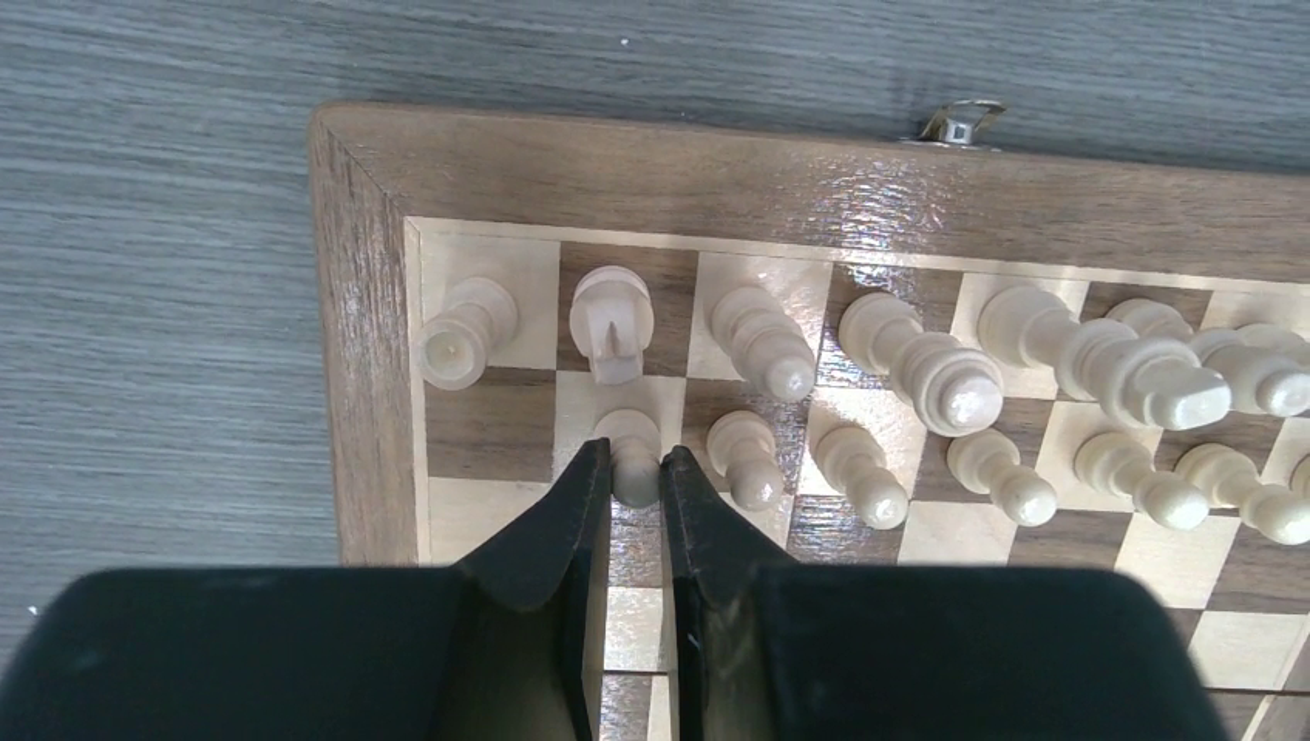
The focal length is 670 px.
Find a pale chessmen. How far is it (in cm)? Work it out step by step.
Position in the image: (943, 374)
Edge pixels: (896, 392), (947, 335)
Span in the image = √((947 - 896)² + (392 - 335)²) = 76 px
True span ≈ 1.4 cm
Distance = focal length × true span / span in the image = 670 × 1.4 / 76 = 12.3 cm
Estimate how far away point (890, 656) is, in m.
0.031
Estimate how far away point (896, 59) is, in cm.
16.0
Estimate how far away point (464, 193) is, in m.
0.142
